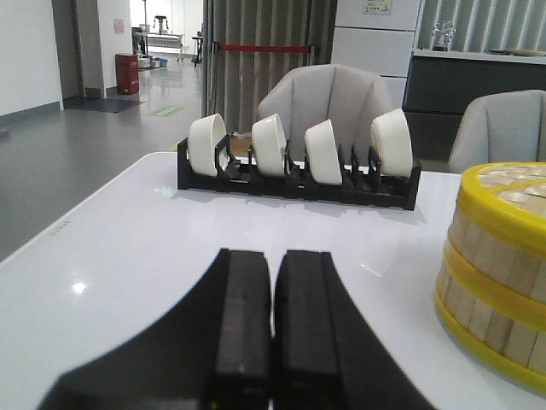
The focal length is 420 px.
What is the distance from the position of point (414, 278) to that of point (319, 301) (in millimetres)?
448

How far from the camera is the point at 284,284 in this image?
9.8cm

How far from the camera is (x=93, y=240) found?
1.770ft

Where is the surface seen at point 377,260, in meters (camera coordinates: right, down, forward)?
(0.132, 0.095, 0.534)

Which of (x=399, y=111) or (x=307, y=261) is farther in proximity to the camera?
(x=399, y=111)

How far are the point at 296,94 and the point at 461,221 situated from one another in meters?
1.208

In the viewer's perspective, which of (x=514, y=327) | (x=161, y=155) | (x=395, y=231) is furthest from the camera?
(x=161, y=155)

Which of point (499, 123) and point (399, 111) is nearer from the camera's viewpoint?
point (399, 111)

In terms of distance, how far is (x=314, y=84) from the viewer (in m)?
1.547

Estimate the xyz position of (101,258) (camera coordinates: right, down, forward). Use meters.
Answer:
(-0.204, 0.086, 0.499)

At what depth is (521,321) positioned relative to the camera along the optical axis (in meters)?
0.342

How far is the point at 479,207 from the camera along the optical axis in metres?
0.367

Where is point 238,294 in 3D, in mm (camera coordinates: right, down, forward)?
(-8, 24, 92)

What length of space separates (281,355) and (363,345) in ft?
0.052

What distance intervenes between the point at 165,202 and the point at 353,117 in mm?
993

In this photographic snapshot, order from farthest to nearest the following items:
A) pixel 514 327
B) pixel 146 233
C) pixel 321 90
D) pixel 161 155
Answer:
pixel 321 90
pixel 161 155
pixel 146 233
pixel 514 327

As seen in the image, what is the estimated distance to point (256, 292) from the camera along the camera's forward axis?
94mm

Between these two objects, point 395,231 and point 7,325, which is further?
point 395,231

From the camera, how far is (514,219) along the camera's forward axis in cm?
33.5

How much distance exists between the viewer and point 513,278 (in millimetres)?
343

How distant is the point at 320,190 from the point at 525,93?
0.731m

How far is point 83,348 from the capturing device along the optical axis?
360mm

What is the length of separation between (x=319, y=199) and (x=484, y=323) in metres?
0.368
